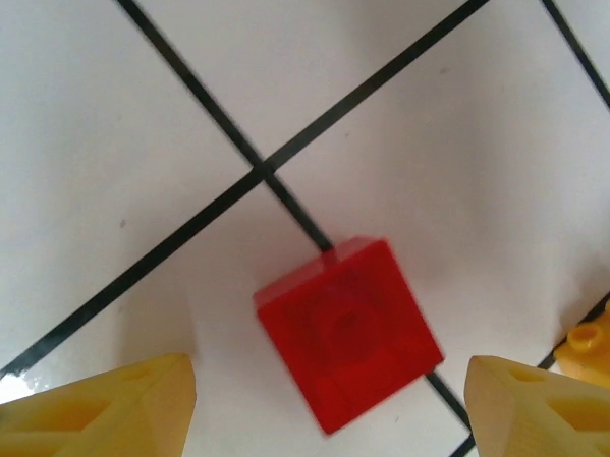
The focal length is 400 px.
Which way, leftward or rightward in the camera's view, must the red lego @ (342, 320) be slid to knock into the yellow-orange lego @ (605, 352)?
Answer: rightward
Between the red lego @ (342, 320) and the yellow-orange lego @ (605, 352), which has the smaller pixel column number, counting from the image's left edge: the yellow-orange lego @ (605, 352) or the red lego @ (342, 320)?
Answer: the red lego
